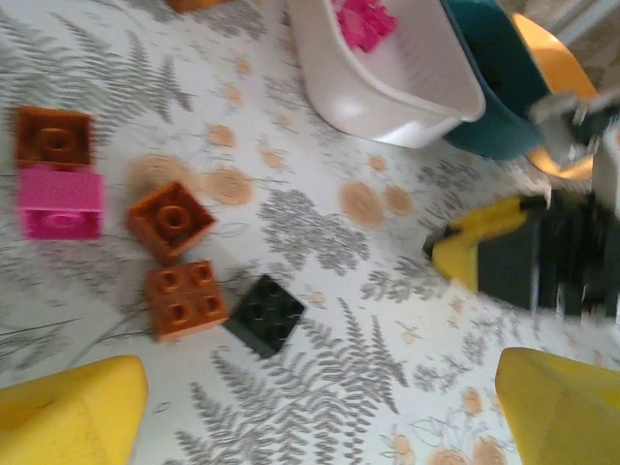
Q1. Does point (226,435) lie farther from the camera than point (112,392)? Yes or no?
A1. Yes

Q2. how much further back is point (134,330) compared to point (57,400)
Answer in inches.
A2. About 4.3 in

Q3. Could you check which is nearer to the camera, point (153,262) or point (268,72)?
A3. Point (153,262)

Q4. Give me the range from the camera to point (165,365). Answer in inches.
A4. About 7.1 in

